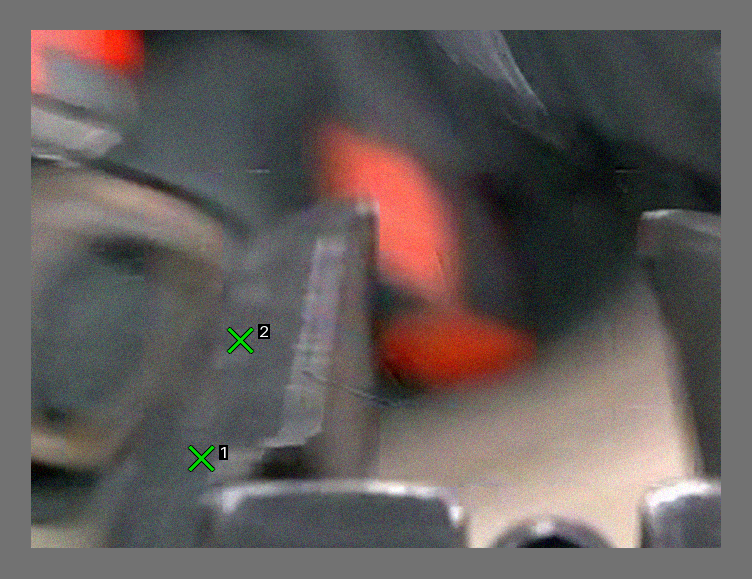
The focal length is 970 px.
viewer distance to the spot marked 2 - 76 millimeters
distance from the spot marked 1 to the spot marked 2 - 9 millimeters
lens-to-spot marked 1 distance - 73 millimeters
